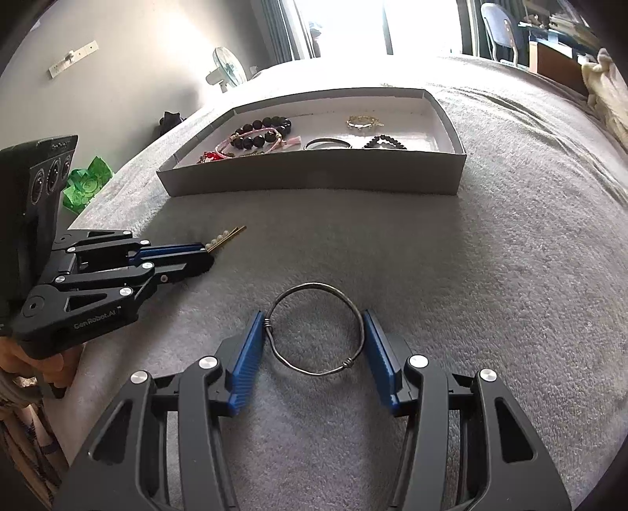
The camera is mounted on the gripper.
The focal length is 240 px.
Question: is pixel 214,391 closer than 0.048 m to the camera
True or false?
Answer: False

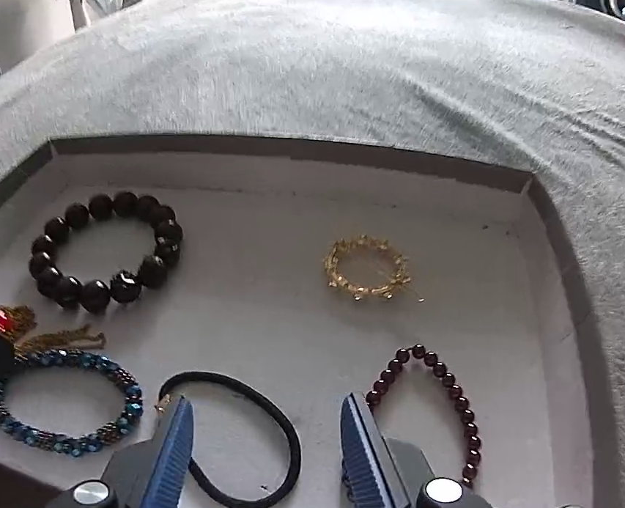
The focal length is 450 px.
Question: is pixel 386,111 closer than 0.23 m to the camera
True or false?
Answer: False

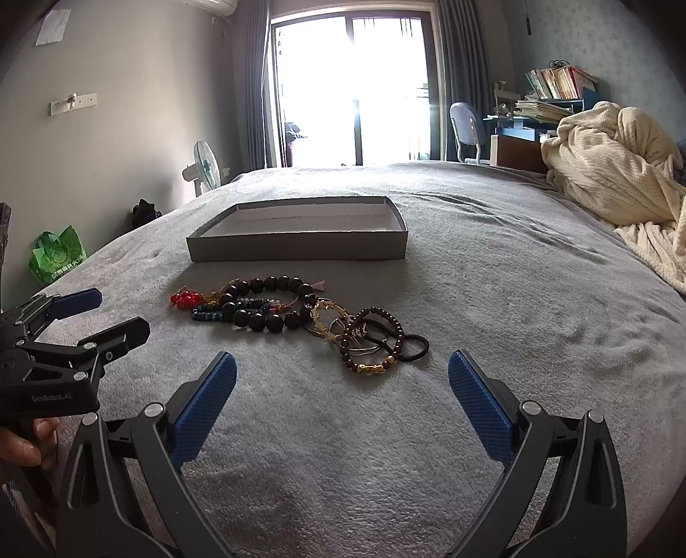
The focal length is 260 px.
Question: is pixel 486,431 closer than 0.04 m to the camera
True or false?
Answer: False

